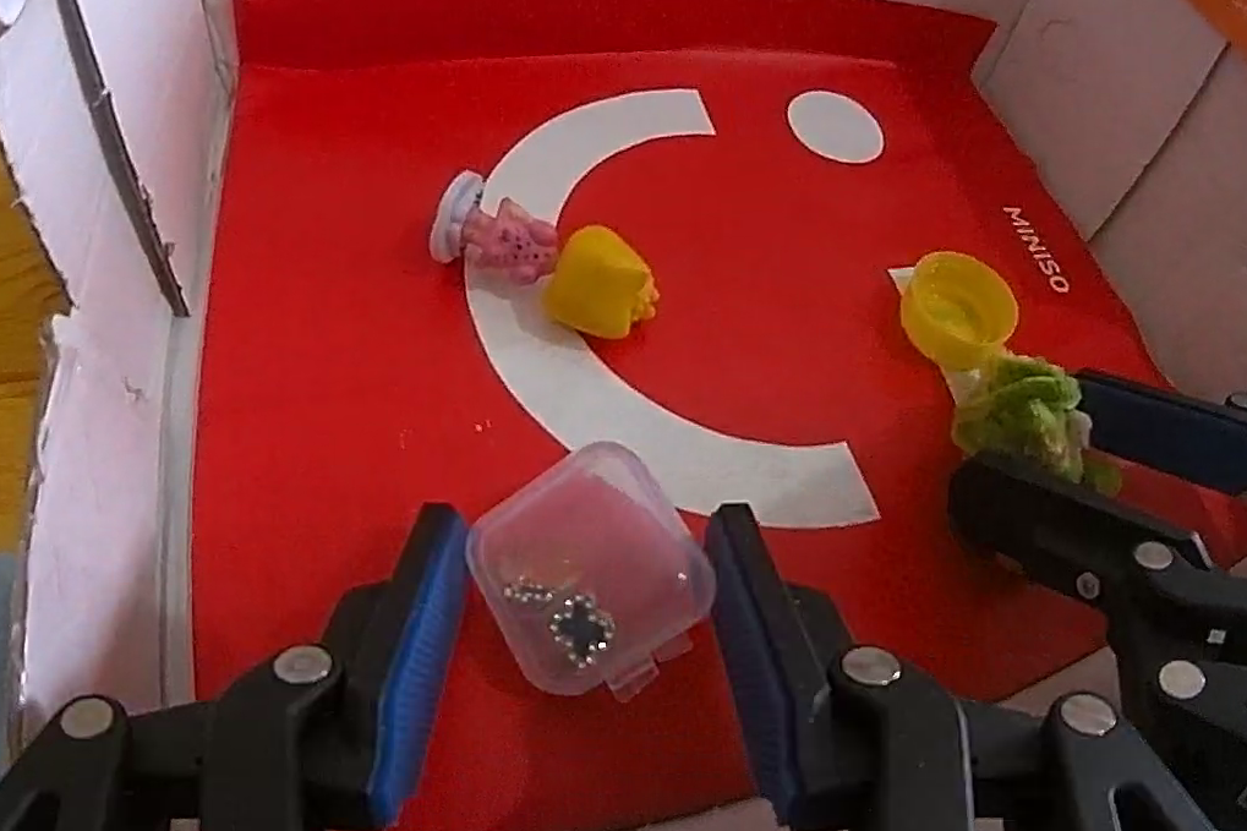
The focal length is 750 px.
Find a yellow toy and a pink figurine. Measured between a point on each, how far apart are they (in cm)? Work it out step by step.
Yellow toy: at (600, 289), depth ≈ 15.3 cm
Pink figurine: at (519, 245), depth ≈ 15.8 cm
Difference across the image ≈ 2.0 cm
Depth difference = 15.8 - 15.3 = 0.5 cm
Distance = √(difference across the image² + depth difference²) = √(2.0² + 0.5²) = 2.1 cm
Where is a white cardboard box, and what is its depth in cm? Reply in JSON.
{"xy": [1179, 107], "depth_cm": 16.7}
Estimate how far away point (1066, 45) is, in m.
0.209
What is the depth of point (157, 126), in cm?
13.6
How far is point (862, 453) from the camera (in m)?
0.154
